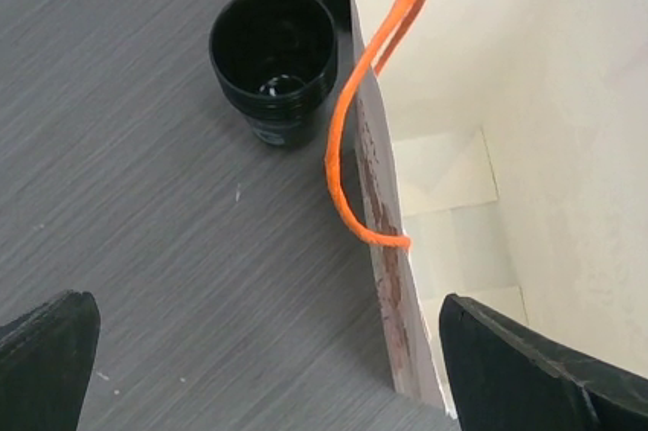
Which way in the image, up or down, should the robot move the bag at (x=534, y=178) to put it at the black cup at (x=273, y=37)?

up

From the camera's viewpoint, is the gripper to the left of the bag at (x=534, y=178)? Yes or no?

yes

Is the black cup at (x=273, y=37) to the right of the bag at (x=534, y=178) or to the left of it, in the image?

left

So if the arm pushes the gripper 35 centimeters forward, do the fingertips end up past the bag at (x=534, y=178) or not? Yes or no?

yes

